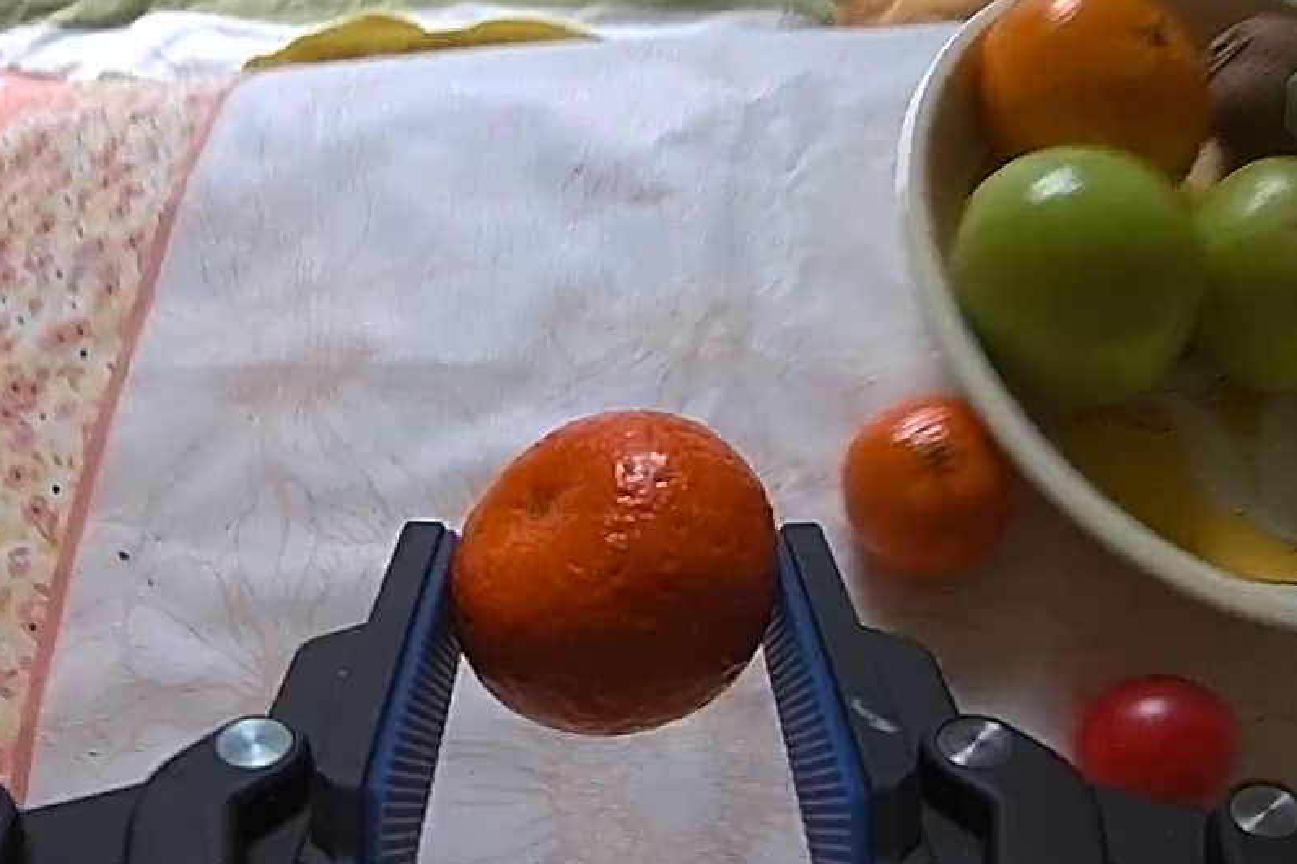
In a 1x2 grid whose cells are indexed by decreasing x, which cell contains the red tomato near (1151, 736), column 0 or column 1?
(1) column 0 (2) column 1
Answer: (1)
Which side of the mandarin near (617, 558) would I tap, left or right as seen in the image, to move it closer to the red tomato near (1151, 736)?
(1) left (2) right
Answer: (1)
